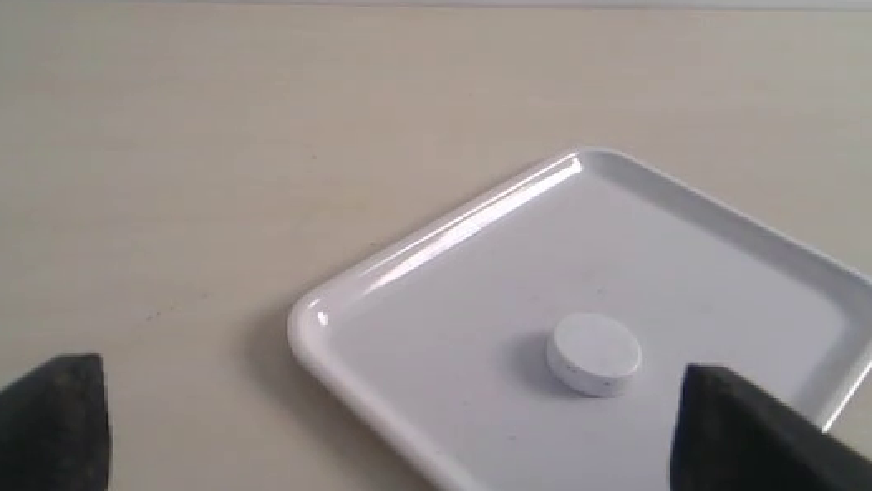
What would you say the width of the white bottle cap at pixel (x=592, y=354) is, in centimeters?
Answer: around 3.8cm
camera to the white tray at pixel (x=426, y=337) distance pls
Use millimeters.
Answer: around 375mm
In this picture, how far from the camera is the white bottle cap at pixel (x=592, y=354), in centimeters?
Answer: around 35.7cm
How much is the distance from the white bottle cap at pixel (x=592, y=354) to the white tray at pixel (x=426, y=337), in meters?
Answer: around 0.074m
